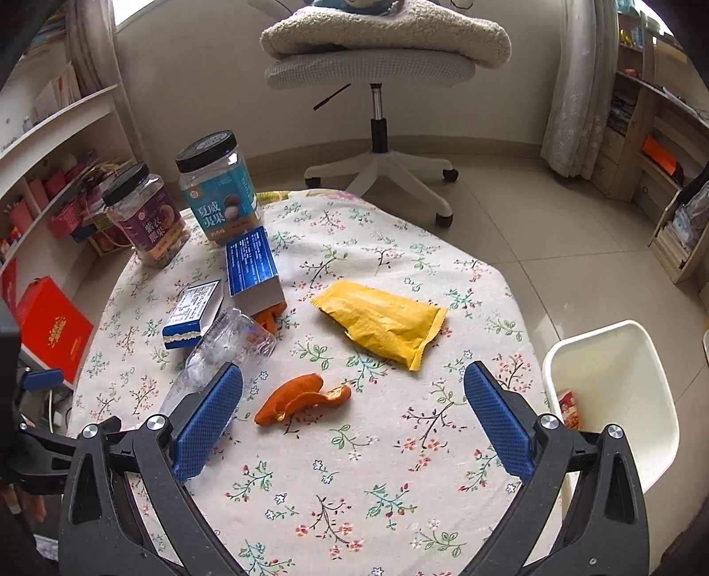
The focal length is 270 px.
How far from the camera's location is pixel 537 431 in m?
0.061

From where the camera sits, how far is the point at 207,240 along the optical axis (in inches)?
16.04

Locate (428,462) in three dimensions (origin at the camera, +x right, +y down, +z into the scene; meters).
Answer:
(0.061, 0.141, 0.186)

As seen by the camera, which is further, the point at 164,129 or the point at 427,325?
the point at 164,129

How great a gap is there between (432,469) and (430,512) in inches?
1.53

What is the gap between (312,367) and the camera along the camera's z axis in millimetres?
253

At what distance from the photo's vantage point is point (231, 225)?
0.369 meters

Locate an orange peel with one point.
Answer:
[301, 399]

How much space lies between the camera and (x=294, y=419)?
0.221 meters

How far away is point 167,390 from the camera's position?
24.1cm

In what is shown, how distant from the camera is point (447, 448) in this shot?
0.191 m

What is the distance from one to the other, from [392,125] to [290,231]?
97.5 cm

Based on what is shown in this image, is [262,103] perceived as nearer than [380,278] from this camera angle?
No

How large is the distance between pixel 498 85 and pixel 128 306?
1.517 m

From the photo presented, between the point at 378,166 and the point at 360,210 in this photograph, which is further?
the point at 378,166

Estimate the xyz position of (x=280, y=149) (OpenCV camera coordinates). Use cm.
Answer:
(-33.7, -64.2, 109.9)

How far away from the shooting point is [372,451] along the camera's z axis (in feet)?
0.648

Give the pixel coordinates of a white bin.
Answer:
[621, 399]

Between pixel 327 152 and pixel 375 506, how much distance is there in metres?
1.263
